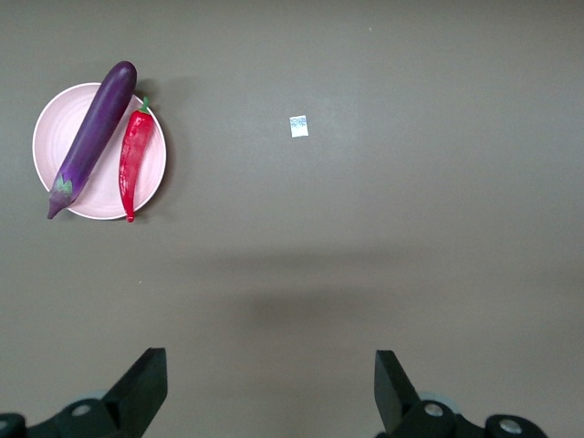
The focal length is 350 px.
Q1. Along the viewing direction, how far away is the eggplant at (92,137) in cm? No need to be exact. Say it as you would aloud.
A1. forty-nine centimetres

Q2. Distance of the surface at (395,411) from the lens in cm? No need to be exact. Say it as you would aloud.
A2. twelve centimetres

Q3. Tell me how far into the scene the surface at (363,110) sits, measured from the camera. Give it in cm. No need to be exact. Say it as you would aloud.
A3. fifty-two centimetres

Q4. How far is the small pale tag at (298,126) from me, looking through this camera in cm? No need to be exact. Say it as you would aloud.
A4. fifty-three centimetres

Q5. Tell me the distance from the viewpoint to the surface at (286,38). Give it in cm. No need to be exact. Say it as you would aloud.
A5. fifty-one centimetres

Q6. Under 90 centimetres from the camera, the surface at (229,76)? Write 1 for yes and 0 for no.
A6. 1

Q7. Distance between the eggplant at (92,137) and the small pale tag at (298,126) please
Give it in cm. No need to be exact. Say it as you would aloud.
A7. twenty-nine centimetres

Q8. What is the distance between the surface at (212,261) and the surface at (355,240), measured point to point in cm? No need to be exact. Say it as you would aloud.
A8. twenty-three centimetres

